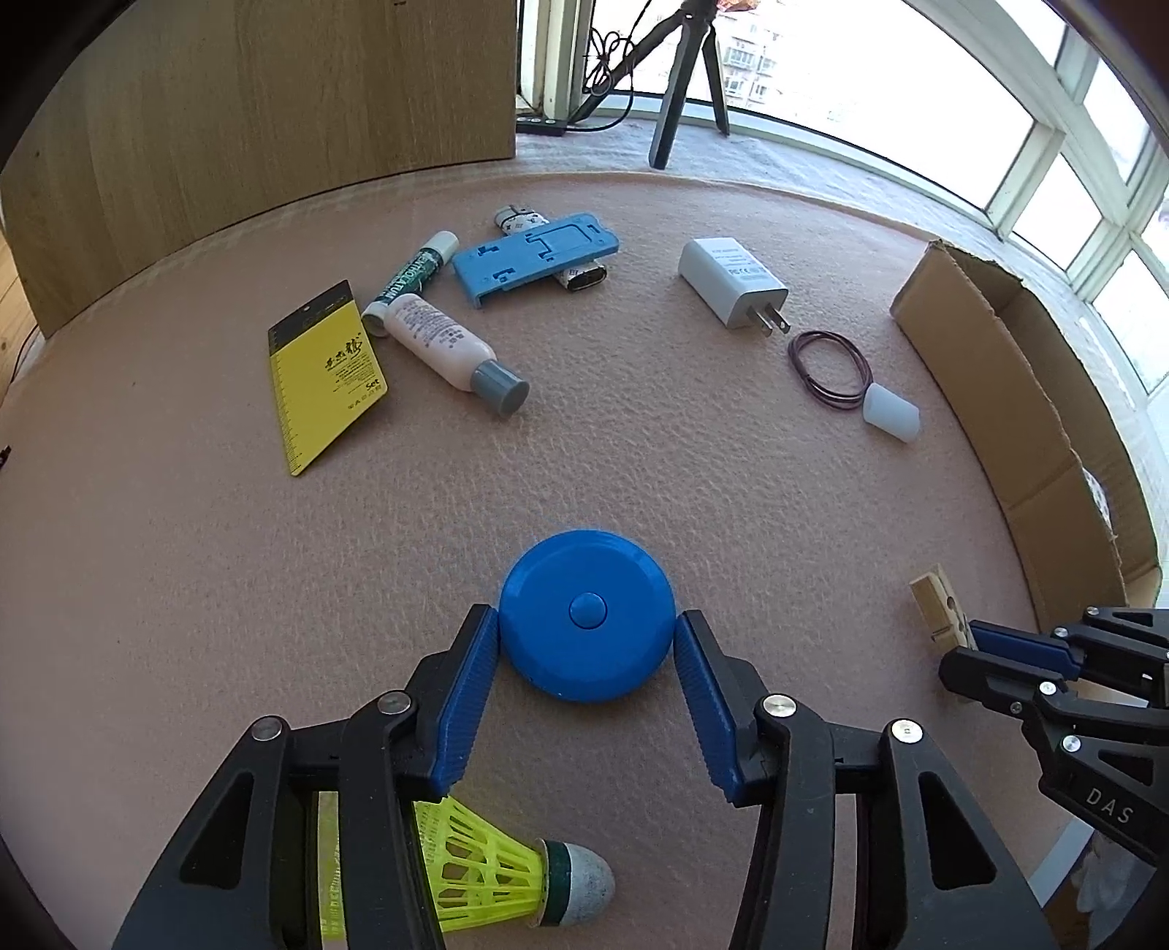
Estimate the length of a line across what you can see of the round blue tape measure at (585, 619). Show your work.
True span ≈ 4.9 cm
Opposite edges: (566, 700), (606, 532)
Apparent span = √((606 - 566)² + (700 - 532)²) = 173 px
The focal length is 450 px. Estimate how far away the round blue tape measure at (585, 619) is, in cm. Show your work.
Distance = focal length × true span / apparent span = 450 × 4.9 / 173 = 12.7 cm
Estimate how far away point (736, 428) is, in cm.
17.2
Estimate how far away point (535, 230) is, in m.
0.20
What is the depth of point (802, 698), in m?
0.13
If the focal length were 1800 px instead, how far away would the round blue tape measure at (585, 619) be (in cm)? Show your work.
Distance = focal length × true span / apparent span = 1800 × 4.9 / 173 = 51.0 cm
